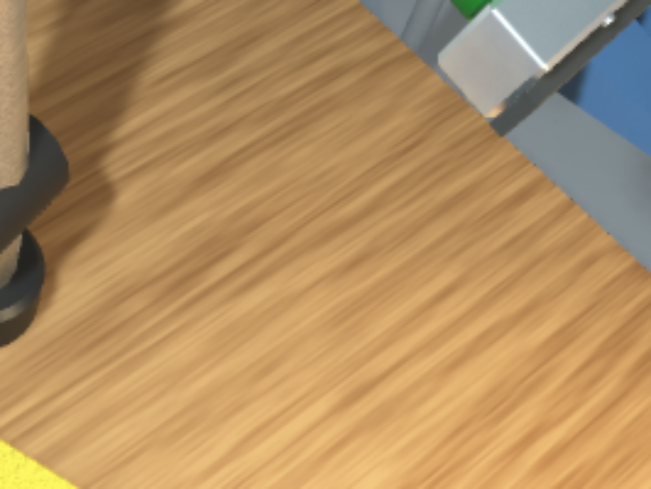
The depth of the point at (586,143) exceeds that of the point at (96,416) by 1264 millimetres.
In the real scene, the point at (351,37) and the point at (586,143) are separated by 1112 millimetres, point to point.
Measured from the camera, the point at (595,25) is 473 millimetres away.
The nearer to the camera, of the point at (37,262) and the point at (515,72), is the point at (515,72).
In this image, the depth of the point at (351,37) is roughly 987 millimetres.
